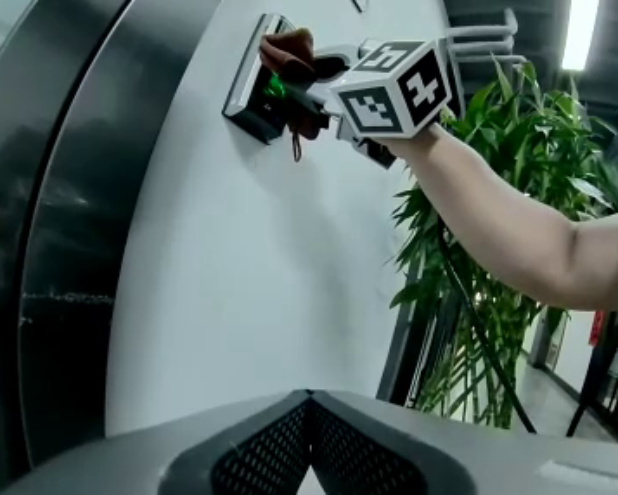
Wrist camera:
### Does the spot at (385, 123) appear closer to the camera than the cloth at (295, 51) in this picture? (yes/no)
Yes.

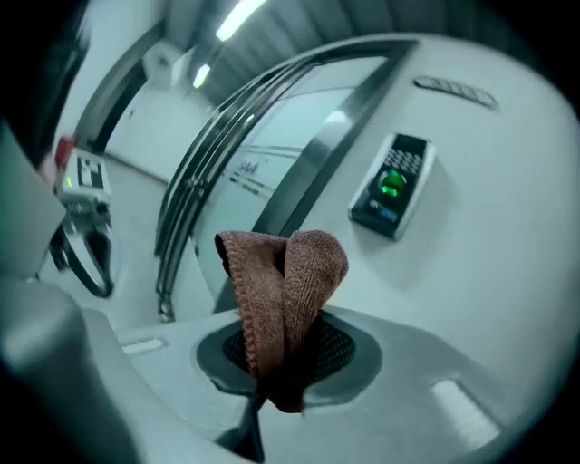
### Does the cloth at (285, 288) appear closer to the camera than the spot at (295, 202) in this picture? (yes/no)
Yes.

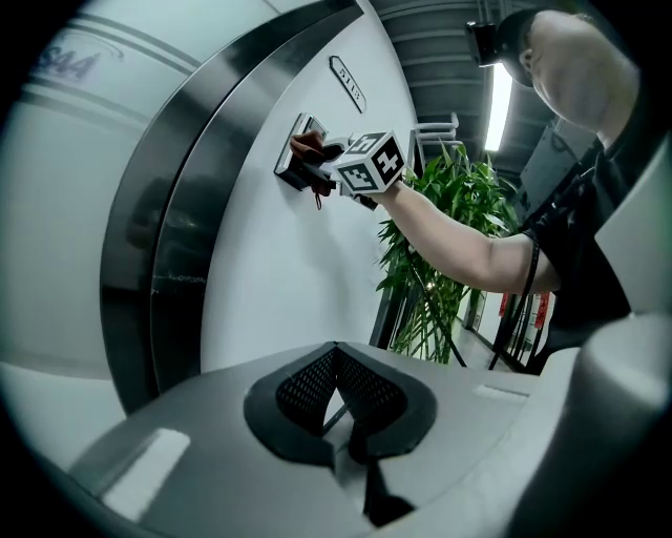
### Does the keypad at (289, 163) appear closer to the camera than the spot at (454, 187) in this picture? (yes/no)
Yes.

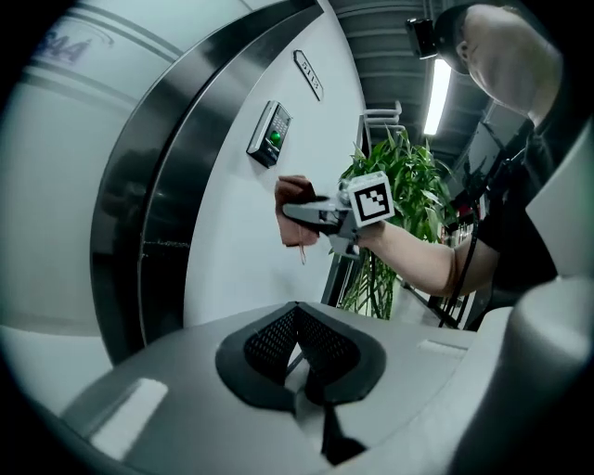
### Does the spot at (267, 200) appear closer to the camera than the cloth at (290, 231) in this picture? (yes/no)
No.

